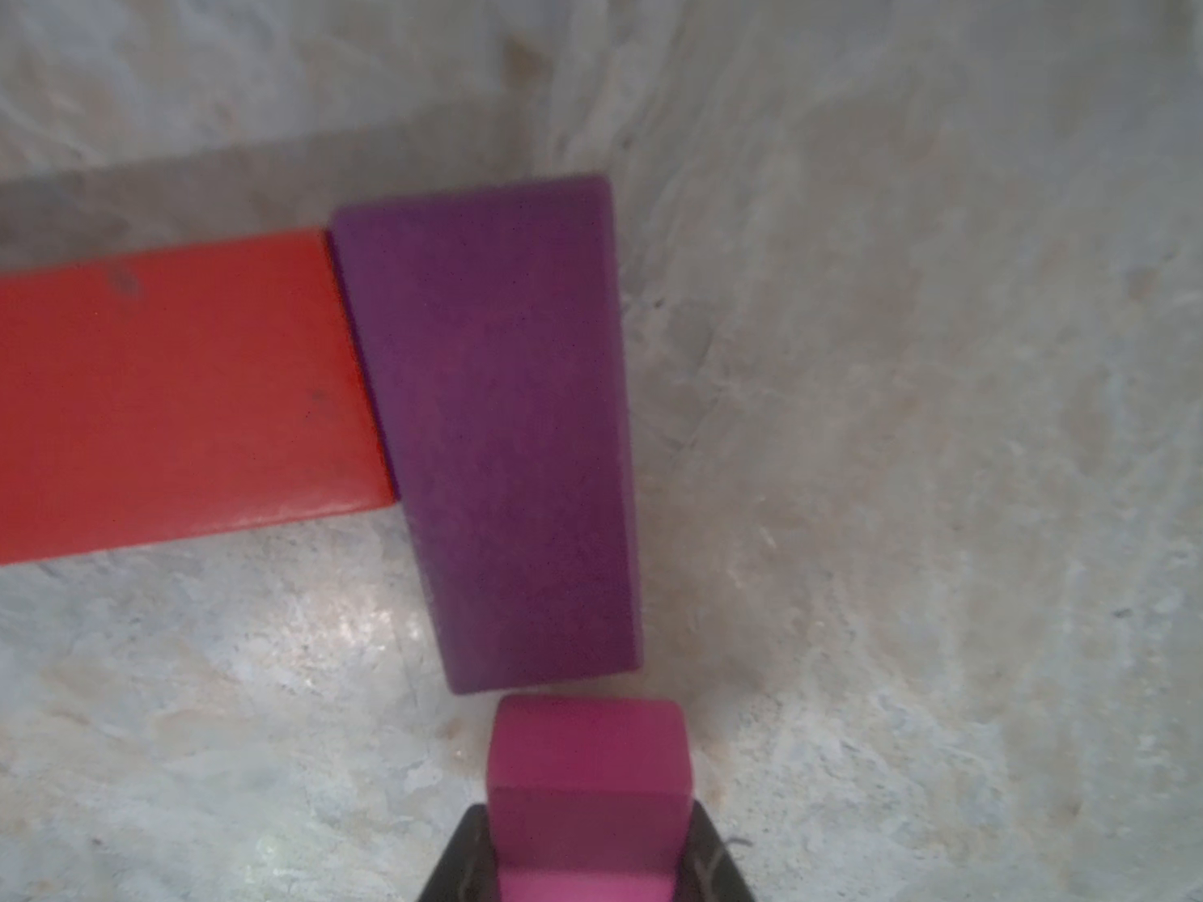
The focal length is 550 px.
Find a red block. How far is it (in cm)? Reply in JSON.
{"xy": [137, 399], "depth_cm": 6.1}
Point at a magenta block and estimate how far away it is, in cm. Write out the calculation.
Position in the image: (590, 760)
Endpoints: (491, 833), (685, 833)
Apparent size = 685 - 491 = 194 px
True size ~ 3.0 cm
Depth = focal length * true size / apparent size = 550 * 3.0 / 194 = 8.5 cm
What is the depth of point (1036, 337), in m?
0.08
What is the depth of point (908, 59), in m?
0.07
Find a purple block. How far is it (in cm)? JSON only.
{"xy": [476, 277], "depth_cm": 5.8}
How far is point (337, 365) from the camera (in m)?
0.06
